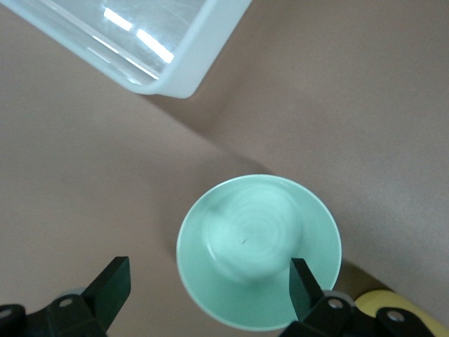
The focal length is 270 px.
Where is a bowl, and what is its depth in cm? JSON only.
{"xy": [255, 246], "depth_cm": 24.3}
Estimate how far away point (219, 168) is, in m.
0.236
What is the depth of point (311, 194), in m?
0.208
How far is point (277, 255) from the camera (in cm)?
24.3
